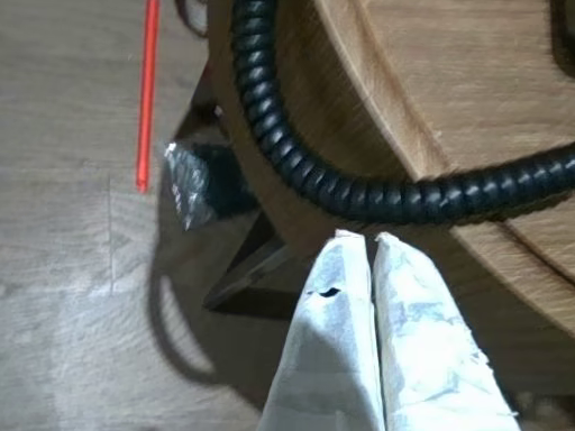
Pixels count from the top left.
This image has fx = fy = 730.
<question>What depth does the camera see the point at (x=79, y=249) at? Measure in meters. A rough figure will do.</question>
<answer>0.80 m.</answer>
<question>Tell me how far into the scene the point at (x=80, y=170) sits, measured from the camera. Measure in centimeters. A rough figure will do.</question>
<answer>82 cm.</answer>
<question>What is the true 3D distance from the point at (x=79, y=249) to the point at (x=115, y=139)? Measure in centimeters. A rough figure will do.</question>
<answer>13 cm.</answer>
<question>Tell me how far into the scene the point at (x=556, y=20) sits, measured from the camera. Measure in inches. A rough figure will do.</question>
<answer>11 in.</answer>
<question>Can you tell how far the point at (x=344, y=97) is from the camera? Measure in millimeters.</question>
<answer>253 mm.</answer>
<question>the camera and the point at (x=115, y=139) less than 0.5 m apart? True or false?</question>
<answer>False.</answer>
